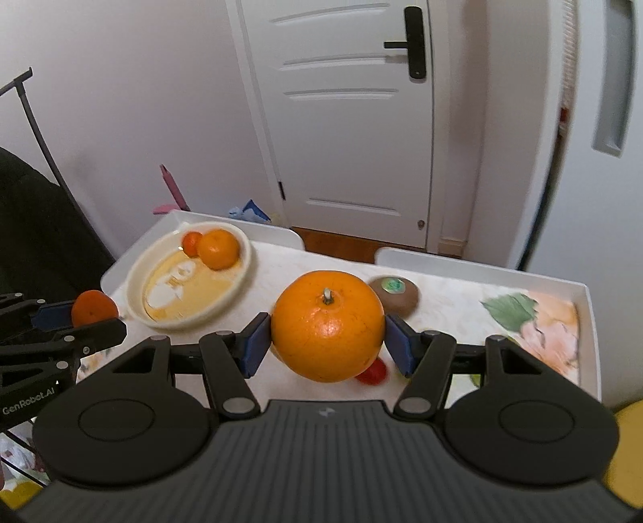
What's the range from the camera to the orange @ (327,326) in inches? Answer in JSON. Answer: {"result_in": 4.6}
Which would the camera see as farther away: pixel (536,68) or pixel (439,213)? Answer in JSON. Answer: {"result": "pixel (439,213)"}
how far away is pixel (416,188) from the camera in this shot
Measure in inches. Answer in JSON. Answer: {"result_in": 48.7}
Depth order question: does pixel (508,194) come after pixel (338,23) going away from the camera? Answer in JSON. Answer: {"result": false}
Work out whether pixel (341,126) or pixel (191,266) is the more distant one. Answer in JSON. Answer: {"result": "pixel (341,126)"}
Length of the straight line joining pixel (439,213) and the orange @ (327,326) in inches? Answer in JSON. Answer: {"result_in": 50.0}
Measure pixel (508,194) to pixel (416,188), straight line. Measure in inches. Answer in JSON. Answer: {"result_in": 32.5}
